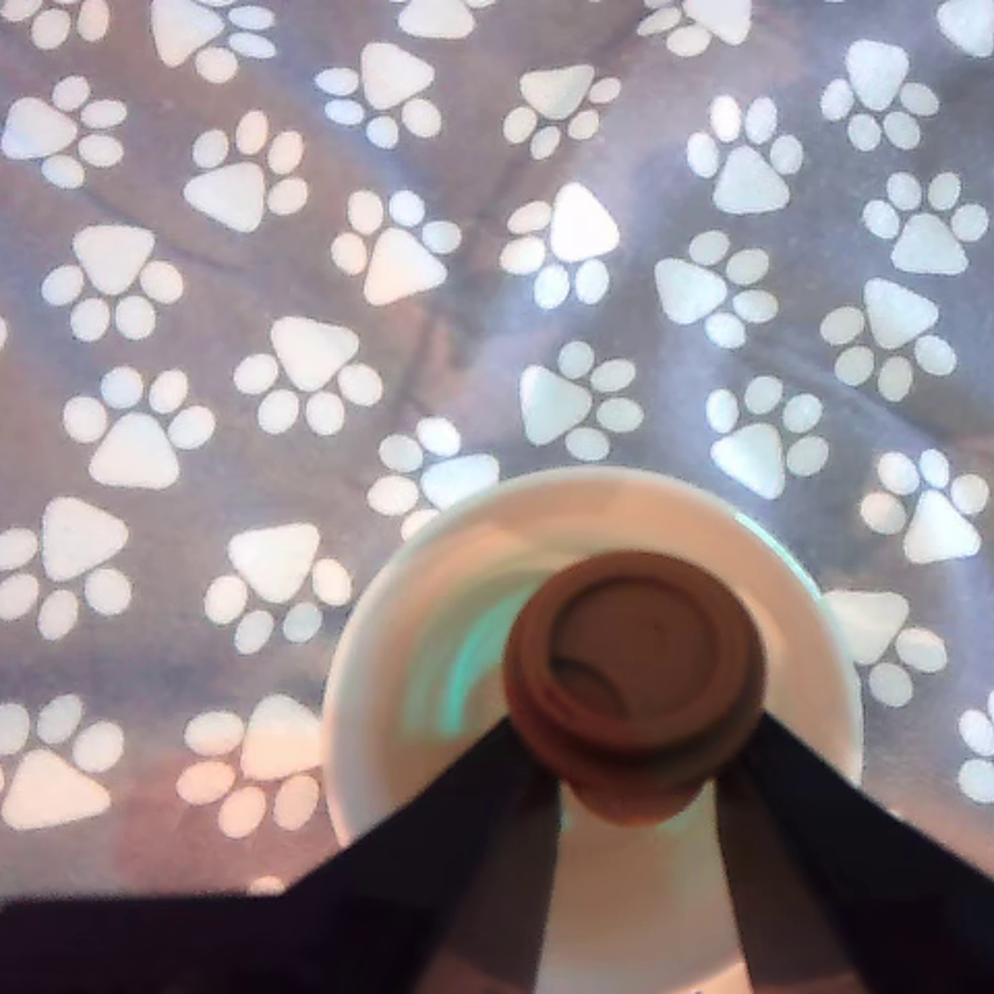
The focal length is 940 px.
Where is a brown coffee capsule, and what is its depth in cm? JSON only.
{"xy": [634, 682], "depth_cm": 9.6}
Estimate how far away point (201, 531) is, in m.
0.223
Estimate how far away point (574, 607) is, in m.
0.101
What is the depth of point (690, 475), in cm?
23.2
